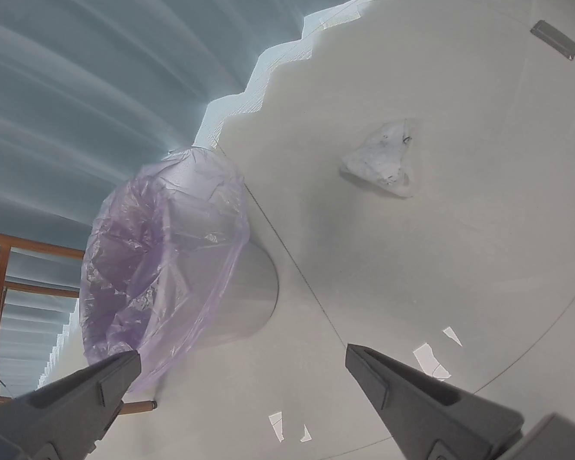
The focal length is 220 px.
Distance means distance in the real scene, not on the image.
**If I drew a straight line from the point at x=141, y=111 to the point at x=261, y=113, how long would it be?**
The distance is about 28.6 cm.

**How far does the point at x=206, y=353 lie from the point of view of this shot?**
Estimated at 39.3 cm.

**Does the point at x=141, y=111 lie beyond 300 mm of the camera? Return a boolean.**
true

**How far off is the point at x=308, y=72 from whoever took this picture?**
I'd estimate 46.9 cm.

